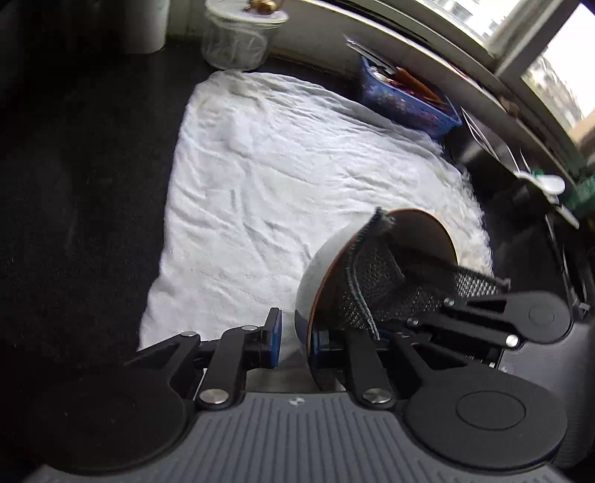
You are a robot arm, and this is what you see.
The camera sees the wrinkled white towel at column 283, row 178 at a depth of 23 centimetres.
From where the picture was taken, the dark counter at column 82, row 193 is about 17 centimetres away.
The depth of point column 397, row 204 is 27 centimetres.
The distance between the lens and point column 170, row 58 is 27 centimetres.
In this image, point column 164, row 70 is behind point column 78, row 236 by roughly 10 centimetres.
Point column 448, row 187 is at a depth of 32 centimetres.
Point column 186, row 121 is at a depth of 23 centimetres.
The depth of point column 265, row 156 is 24 centimetres.
